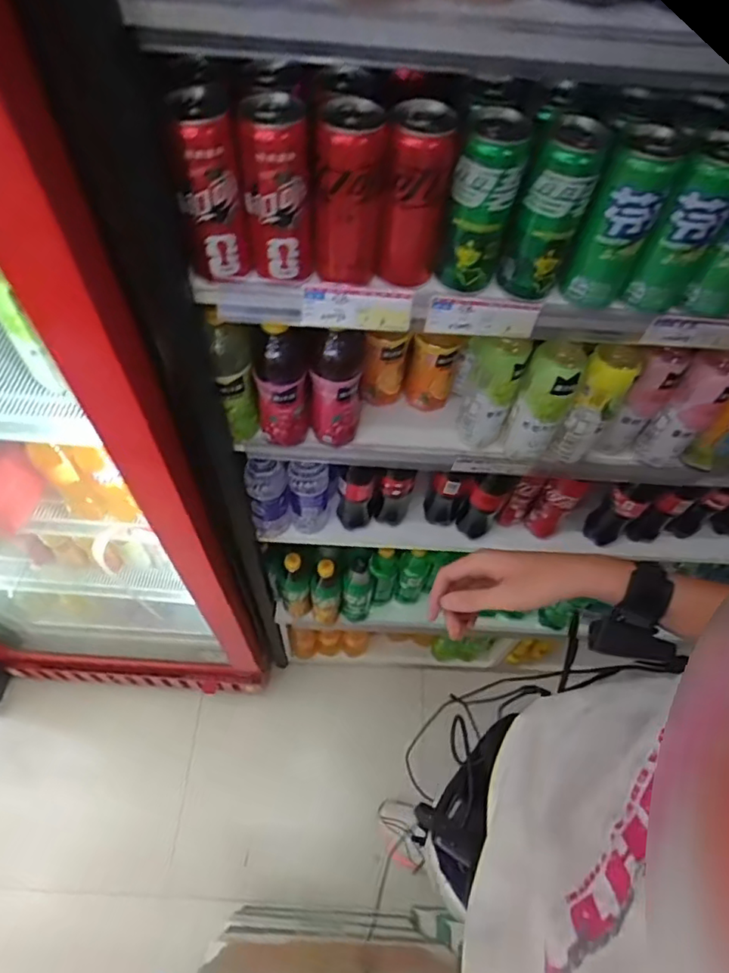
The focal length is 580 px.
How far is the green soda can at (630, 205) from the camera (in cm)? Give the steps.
Edge pixels: (666, 126), (576, 306)
True size ≈ 17.6 cm
Size in the image = √((666 - 576)² + (306 - 126)²) = 201 px
Depth = focal length · true size / size in the image = 580 · 17.6 / 201 = 50.8 cm
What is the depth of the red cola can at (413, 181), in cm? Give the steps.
Edge pixels: (429, 99), (407, 287)
True size ≈ 16.7 cm
Size in the image = √((429 - 407)² + (287 - 99)²) = 189 px
Depth = focal length · true size / size in the image = 580 · 16.7 / 189 = 51.2 cm
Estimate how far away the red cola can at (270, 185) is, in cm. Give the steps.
Edge pixels: (272, 90), (278, 282)
True size ≈ 16.7 cm
Size in the image = √((278 - 272)² + (282 - 90)²) = 192 px
Depth = focal length · true size / size in the image = 580 · 16.7 / 192 = 50.4 cm
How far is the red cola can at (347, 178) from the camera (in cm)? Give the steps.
Edge pixels: (353, 96), (348, 285)
True size ≈ 16.5 cm
Size in the image = √((353 - 348)² + (285 - 96)²) = 189 px
Depth = focal length · true size / size in the image = 580 · 16.5 / 189 = 50.6 cm
